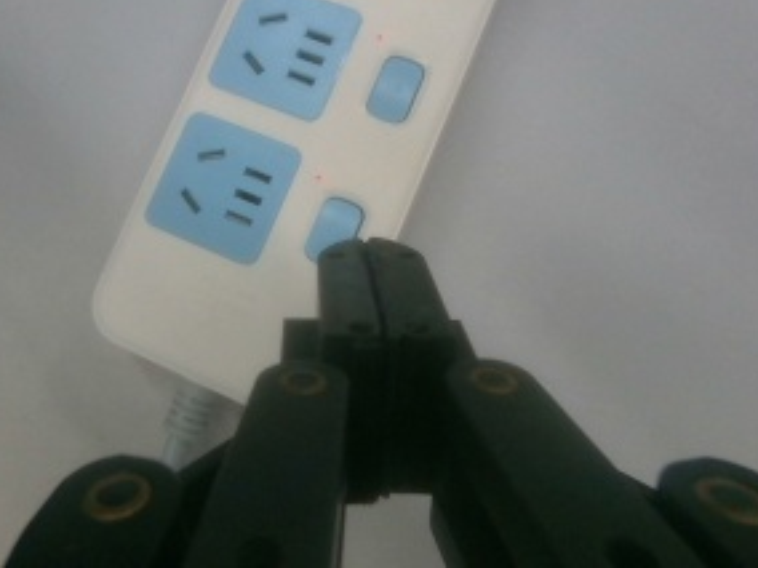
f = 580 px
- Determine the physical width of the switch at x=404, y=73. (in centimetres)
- approximately 1.1cm
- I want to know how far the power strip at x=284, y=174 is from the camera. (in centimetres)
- approximately 15.5cm
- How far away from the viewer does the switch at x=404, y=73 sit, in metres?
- approximately 0.156m
